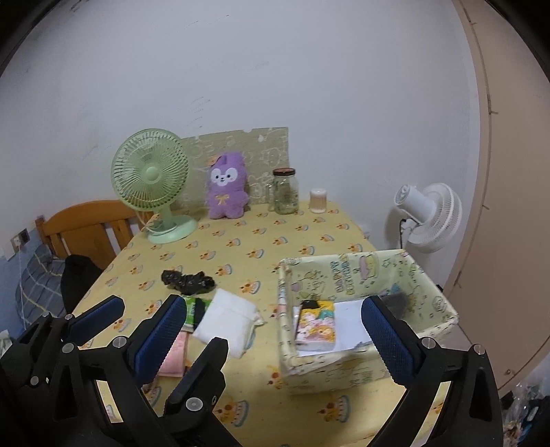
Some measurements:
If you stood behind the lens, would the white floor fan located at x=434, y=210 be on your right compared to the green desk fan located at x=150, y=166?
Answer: yes
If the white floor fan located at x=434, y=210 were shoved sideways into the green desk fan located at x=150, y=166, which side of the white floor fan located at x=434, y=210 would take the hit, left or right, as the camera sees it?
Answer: left
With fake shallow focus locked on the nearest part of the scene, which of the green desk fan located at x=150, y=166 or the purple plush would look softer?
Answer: the purple plush
